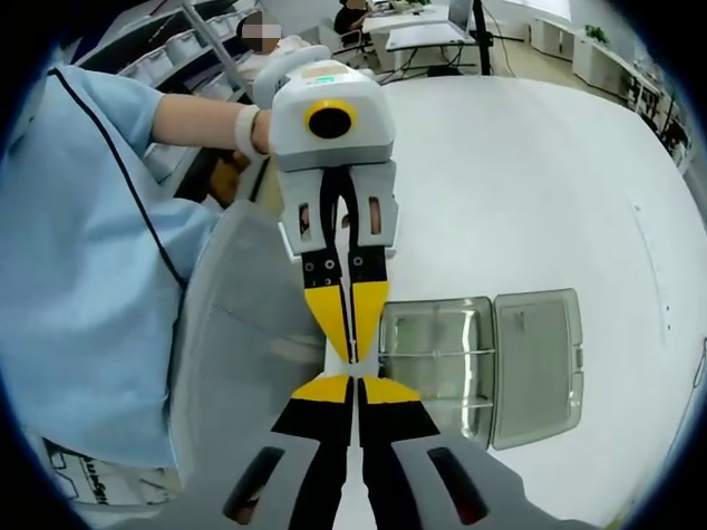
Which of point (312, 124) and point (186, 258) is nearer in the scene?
point (312, 124)

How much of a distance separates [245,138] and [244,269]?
0.497ft

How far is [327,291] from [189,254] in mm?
188

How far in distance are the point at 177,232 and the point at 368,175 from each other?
209 millimetres

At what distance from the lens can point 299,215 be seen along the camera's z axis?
14.2cm

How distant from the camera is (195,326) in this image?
0.683 ft

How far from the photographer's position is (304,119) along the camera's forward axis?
0.339ft

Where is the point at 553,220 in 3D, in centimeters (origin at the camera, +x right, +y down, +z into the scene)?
(28.6, -6.6, 24.3)

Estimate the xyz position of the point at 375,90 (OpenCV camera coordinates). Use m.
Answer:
(0.011, -0.087, 0.094)

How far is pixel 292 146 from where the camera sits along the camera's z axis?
0.396 ft

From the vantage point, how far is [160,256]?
178 millimetres

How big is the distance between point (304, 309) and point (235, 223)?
15.4 cm

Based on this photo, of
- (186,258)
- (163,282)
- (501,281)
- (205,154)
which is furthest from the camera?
(205,154)

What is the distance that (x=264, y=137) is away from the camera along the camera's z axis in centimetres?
20.1

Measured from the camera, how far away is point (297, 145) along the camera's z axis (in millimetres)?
120

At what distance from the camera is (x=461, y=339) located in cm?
23.7

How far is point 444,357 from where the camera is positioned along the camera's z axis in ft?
0.77

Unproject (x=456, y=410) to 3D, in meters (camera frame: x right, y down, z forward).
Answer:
(0.113, 0.159, 0.205)

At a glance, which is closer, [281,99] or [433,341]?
[281,99]

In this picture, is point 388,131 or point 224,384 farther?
point 224,384

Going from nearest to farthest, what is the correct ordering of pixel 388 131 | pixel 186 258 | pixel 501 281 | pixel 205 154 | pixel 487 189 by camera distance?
pixel 388 131 → pixel 186 258 → pixel 501 281 → pixel 487 189 → pixel 205 154

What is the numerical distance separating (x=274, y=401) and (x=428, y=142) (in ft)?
1.58

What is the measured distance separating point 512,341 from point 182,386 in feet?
1.16
